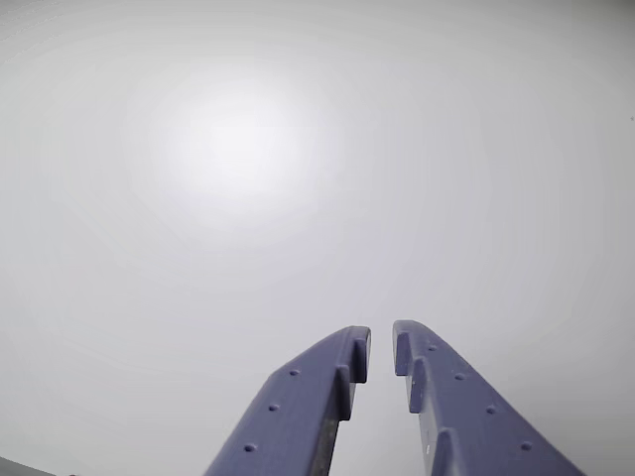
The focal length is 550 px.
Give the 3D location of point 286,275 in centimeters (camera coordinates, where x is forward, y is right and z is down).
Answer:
(29.3, -3.8, 2.2)

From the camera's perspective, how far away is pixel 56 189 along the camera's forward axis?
11.45 inches

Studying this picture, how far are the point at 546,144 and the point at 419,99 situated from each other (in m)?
0.081

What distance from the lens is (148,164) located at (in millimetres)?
294

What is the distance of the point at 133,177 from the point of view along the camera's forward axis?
11.53 inches

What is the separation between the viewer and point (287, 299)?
0.292 m

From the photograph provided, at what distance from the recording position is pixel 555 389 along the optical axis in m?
0.298

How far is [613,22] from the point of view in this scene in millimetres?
314

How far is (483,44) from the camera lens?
12.04 inches

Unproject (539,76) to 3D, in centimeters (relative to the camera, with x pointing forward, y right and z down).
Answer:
(30.7, 11.2, -9.7)

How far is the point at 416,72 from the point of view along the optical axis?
0.303m

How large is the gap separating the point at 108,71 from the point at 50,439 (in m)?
0.246

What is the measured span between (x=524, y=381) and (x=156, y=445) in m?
0.224

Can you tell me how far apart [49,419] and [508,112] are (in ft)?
1.153

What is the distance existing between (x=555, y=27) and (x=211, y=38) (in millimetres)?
218

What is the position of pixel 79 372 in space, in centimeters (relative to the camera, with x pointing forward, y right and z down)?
(28.4, -17.1, 8.5)

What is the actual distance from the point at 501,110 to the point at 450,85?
0.033m

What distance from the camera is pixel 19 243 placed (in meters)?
0.288
